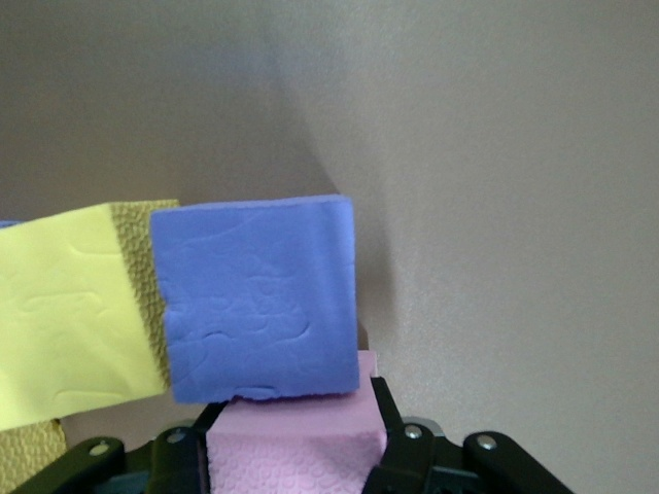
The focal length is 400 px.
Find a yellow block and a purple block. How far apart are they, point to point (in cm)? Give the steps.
Yellow block: at (71, 318), depth ≈ 11.7 cm
Purple block: at (258, 308), depth ≈ 11.9 cm
Gap across the image ≈ 5.5 cm
Depth gap = 11.9 - 11.7 = 0.2 cm
Straight-line distance = sqrt(gap across the image^2 + depth gap^2) = sqrt(5.5^2 + 0.2^2) = 5.5 cm
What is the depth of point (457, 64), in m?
0.169
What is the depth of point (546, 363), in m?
0.186
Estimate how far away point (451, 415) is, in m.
0.188
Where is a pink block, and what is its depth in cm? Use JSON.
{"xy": [293, 436], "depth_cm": 11.2}
